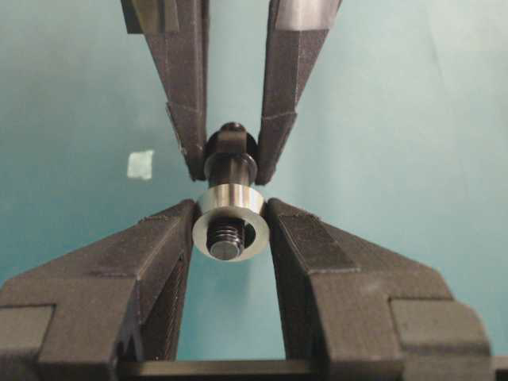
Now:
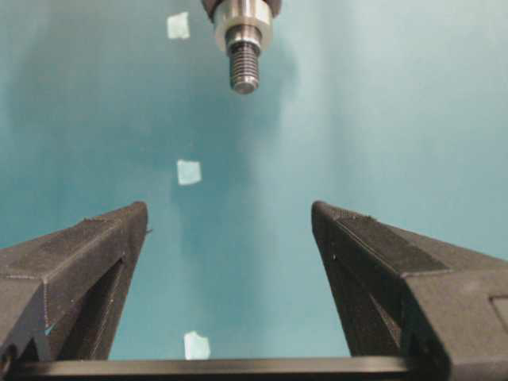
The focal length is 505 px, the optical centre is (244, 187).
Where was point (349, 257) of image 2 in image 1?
on the gripper
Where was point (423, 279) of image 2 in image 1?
on the gripper
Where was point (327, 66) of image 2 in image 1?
hidden
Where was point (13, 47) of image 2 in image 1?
out of view
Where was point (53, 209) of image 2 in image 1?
out of view
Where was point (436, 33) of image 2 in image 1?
[425, 211]
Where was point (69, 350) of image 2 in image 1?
on the gripper
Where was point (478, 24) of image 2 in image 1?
[468, 207]
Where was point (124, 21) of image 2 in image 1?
[76, 148]
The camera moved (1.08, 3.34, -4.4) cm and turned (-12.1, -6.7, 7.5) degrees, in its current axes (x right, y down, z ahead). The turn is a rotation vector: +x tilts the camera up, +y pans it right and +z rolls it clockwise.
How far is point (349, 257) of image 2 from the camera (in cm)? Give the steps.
Same point in image 1: it moves with the camera, so can't triangulate
Depth by eye ≈ 11.4 cm
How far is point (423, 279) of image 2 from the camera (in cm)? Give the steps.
Same point in image 1: it moves with the camera, so can't triangulate
Depth by eye ≈ 8.2 cm
